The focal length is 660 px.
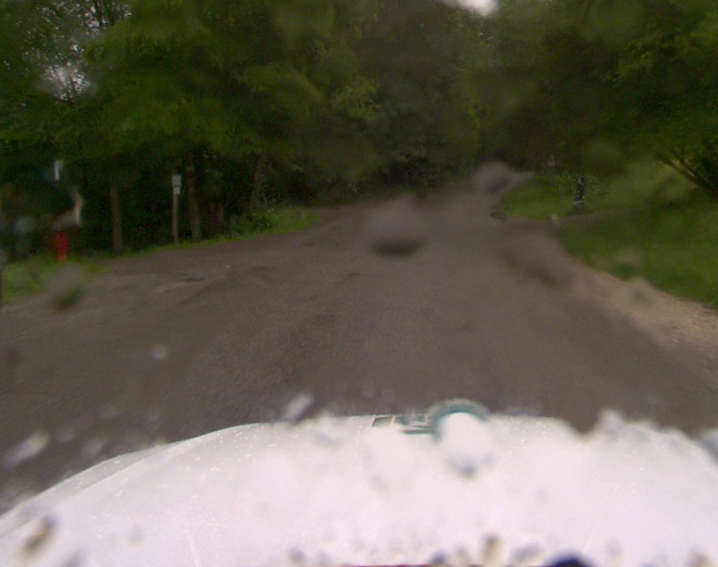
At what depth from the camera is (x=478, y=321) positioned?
21.9 feet

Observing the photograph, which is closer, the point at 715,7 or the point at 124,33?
the point at 715,7

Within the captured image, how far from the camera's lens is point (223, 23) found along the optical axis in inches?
785

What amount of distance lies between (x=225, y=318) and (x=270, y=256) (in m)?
6.39

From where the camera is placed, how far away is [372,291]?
865 cm

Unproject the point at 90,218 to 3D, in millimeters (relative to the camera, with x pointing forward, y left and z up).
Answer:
(30459, 11898, 2986)

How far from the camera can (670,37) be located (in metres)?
11.6

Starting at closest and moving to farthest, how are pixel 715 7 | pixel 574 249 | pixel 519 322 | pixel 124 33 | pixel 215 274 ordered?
pixel 519 322 → pixel 715 7 → pixel 215 274 → pixel 574 249 → pixel 124 33

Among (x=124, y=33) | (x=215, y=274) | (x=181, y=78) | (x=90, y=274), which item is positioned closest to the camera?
(x=215, y=274)

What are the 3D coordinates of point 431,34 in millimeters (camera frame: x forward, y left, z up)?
(41571, -4849, 16360)

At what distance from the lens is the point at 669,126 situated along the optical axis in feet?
33.9

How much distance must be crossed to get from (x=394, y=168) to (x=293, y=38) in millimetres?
24665

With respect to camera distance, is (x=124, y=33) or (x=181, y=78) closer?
(x=124, y=33)

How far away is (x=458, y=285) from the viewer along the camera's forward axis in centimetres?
878

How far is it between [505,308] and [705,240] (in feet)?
14.8

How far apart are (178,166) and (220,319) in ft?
46.9

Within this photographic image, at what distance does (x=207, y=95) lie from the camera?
2081 cm

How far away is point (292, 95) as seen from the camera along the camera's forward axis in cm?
1939

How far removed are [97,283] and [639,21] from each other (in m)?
10.5

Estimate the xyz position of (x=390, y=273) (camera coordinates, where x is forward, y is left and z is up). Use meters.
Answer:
(10.15, -0.51, 0.17)

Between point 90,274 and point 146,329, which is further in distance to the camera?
point 90,274

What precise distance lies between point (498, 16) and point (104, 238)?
18212 mm

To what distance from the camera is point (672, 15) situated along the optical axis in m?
11.1
